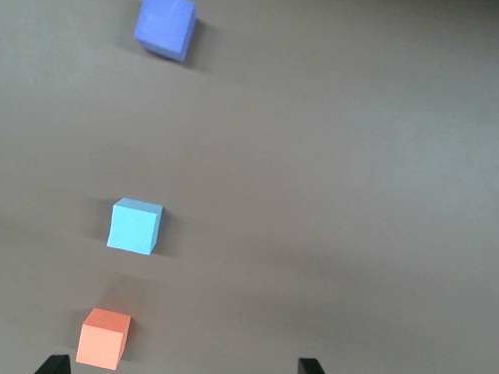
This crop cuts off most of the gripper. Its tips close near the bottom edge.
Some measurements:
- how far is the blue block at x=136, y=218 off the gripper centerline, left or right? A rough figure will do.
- 9 cm to the left
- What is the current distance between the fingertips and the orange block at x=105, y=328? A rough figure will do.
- approx. 44 cm
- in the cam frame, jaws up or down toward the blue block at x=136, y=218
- up
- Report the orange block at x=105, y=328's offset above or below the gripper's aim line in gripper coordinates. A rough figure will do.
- 14 cm down
